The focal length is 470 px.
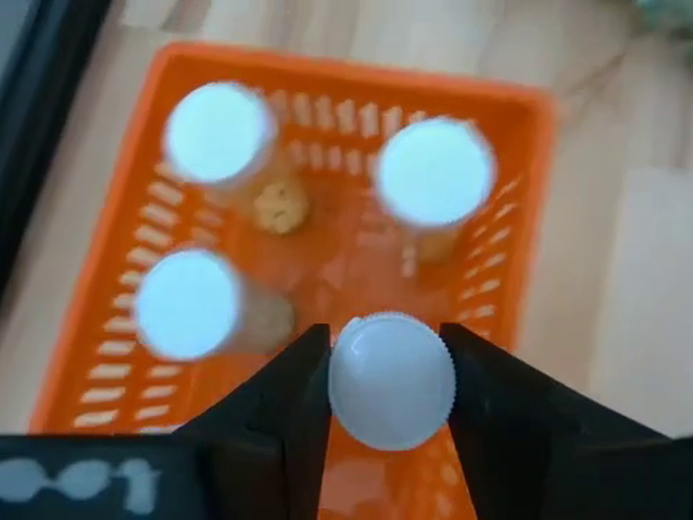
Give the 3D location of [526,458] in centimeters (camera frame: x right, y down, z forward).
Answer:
(2.5, 2.7, 6.4)

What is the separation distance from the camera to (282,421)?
6.3 centimetres

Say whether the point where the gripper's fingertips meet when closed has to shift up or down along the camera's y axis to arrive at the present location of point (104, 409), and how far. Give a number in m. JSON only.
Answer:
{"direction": "down", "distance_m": 0.022}

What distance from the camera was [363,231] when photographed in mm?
166

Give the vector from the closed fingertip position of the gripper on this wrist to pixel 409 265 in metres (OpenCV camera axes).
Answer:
(0.011, -0.018, 0.052)

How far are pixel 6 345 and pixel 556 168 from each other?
0.220 m

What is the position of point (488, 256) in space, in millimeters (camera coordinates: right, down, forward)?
(39, -1, 128)

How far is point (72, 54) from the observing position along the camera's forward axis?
197 millimetres

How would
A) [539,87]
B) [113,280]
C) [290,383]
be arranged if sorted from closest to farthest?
[290,383] → [113,280] → [539,87]

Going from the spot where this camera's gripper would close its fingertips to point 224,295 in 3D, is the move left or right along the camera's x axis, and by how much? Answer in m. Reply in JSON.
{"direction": "left", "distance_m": 0.038}

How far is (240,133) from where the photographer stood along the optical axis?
0.113 metres

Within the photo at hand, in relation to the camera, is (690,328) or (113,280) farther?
(690,328)

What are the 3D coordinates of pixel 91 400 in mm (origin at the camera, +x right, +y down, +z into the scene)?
(-69, 38, 126)

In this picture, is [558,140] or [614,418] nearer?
[614,418]

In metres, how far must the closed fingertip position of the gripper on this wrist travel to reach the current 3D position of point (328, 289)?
0.059

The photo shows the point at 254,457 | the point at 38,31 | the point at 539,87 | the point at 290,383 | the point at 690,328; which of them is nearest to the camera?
the point at 254,457

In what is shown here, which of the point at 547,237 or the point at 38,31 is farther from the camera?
the point at 38,31

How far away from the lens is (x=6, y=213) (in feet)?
0.611

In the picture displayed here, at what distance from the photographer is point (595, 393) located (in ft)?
0.484

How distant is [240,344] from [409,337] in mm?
50

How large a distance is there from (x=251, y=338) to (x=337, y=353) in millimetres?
42

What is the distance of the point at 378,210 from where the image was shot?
0.543ft

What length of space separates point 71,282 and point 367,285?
0.385 ft

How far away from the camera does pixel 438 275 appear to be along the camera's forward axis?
0.523ft

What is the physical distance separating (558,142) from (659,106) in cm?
3.6

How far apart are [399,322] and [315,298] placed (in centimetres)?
7.8

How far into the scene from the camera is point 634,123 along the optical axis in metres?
0.162
